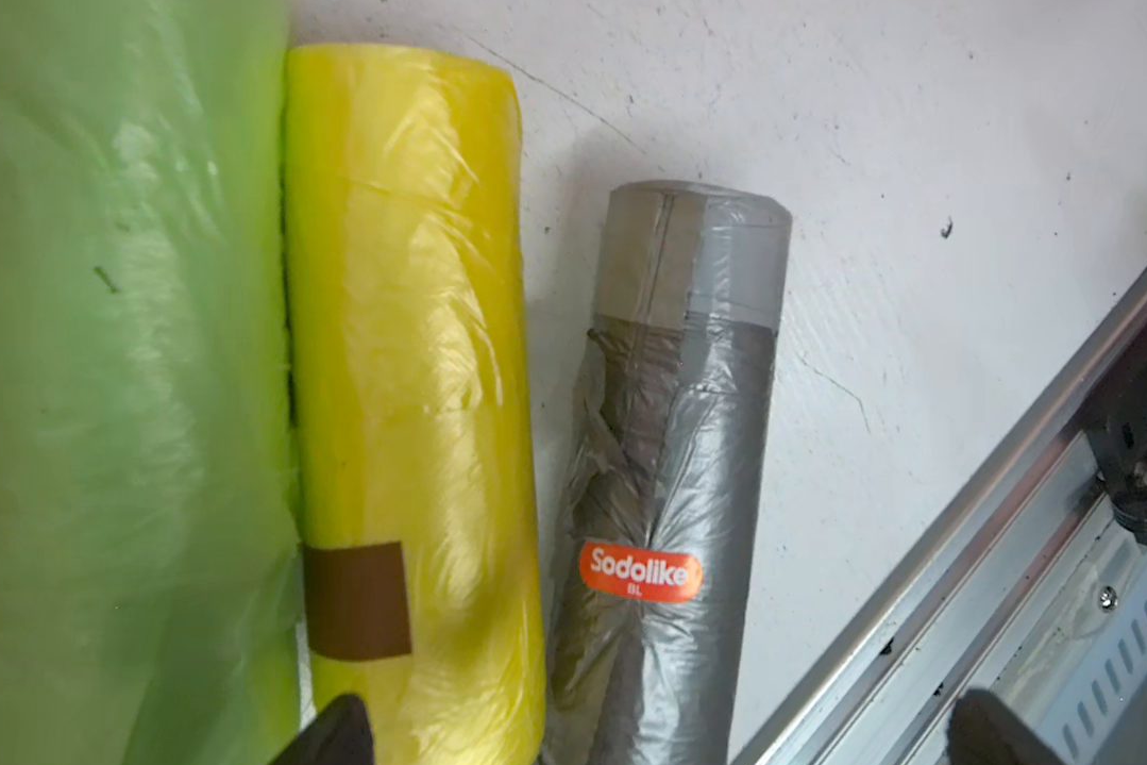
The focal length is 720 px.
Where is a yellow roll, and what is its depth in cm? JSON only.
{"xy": [405, 121], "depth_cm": 12.3}
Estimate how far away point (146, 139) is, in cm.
9.9
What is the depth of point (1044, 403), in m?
0.273
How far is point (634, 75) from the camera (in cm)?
18.9
